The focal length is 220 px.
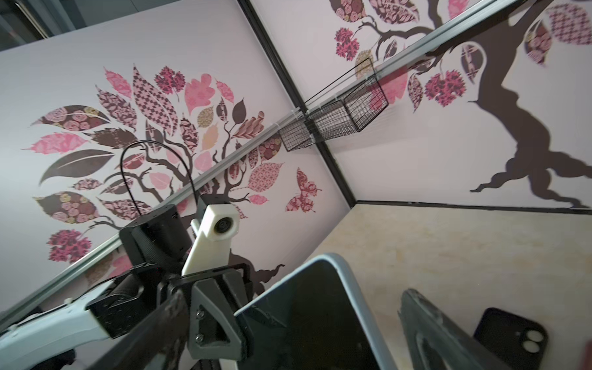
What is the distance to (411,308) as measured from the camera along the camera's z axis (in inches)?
3.54

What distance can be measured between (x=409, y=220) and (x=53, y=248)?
974 millimetres

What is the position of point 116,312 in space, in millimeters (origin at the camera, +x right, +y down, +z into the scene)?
(-224, 149, 278)

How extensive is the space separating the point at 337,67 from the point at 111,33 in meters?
0.677

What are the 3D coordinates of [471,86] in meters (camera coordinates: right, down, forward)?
(0.393, -0.207, 0.492)

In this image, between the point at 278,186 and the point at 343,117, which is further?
the point at 278,186

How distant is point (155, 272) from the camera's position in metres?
0.280

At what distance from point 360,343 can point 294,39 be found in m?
0.858

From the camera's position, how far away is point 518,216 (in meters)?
0.504

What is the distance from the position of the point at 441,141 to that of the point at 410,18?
0.300 m

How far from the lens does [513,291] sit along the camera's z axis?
396mm

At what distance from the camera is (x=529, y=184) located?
51.1 cm

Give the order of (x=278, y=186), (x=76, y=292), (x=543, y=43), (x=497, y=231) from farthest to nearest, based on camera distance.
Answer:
(x=278, y=186)
(x=76, y=292)
(x=497, y=231)
(x=543, y=43)

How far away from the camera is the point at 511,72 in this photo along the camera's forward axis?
43.5 cm

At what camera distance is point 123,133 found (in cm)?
63.0

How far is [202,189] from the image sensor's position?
727 mm

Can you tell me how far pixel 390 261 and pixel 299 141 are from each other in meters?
0.519

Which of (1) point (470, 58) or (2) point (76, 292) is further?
(2) point (76, 292)

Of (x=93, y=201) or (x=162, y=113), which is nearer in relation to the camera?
(x=93, y=201)

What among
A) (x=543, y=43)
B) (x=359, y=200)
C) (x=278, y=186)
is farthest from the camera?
(x=359, y=200)

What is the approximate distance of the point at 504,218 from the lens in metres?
0.518

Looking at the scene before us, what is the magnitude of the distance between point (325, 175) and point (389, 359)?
2.894 feet

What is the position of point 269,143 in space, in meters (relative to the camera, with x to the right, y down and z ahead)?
(-0.106, -0.153, 0.850)
